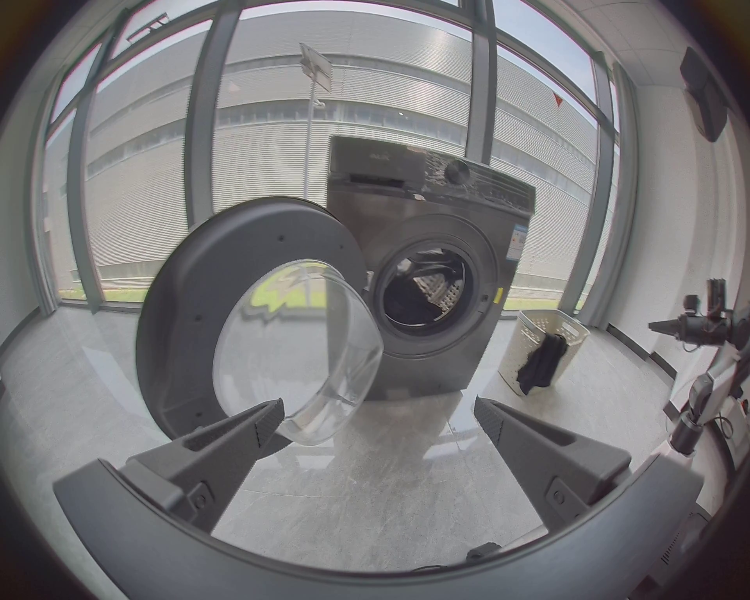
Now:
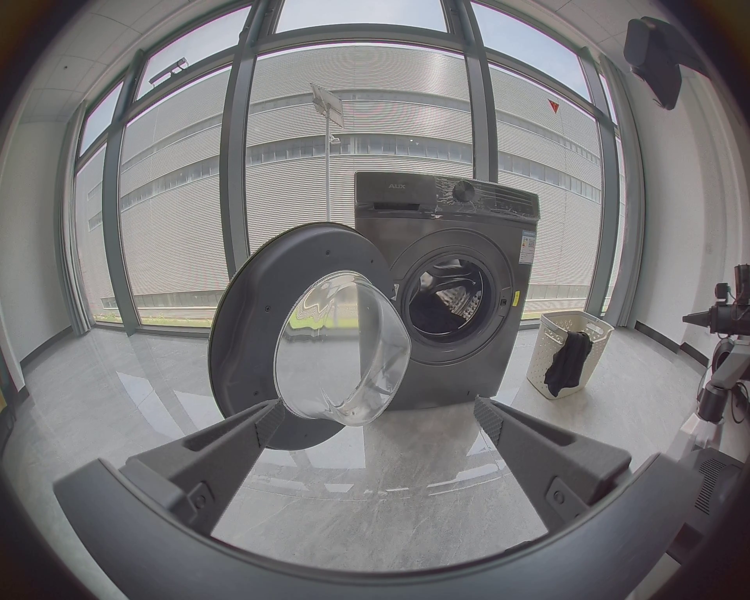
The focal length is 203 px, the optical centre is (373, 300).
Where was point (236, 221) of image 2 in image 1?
[201, 188]
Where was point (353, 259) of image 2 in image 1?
[316, 246]
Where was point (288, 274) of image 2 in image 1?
[223, 271]
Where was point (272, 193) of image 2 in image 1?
[242, 157]
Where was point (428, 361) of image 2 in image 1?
[401, 355]
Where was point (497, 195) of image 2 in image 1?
[494, 182]
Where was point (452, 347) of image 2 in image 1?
[426, 340]
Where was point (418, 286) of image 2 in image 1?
[394, 272]
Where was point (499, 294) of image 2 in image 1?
[481, 289]
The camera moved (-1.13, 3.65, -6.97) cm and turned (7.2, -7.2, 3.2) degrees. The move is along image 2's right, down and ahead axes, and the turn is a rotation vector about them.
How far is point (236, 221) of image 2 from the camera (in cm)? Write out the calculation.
In image 1: (201, 188)
Lens distortion: too large to triangulate
Depth ≈ 98.8 cm
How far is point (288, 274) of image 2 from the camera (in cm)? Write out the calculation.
In image 1: (223, 271)
Lens distortion: too large to triangulate
Depth ≈ 26.2 cm
